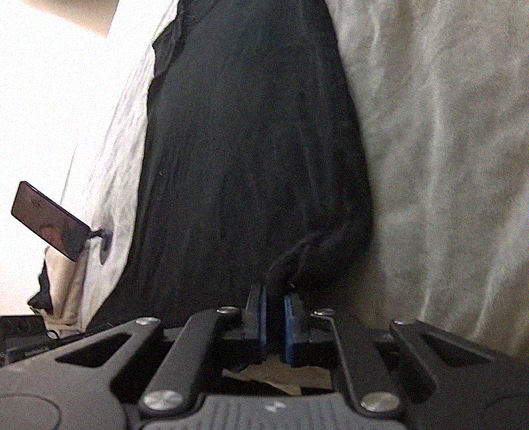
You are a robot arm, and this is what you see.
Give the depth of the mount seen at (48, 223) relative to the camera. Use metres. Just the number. 0.553
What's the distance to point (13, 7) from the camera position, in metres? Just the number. 1.834
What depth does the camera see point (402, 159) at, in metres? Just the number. 0.171
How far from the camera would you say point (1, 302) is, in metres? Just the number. 1.503
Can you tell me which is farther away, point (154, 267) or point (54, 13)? point (54, 13)
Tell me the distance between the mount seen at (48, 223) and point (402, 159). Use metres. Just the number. 0.581
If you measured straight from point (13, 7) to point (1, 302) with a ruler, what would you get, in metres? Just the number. 1.971
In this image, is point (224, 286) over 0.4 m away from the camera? no
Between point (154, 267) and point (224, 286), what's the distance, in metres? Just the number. 0.140
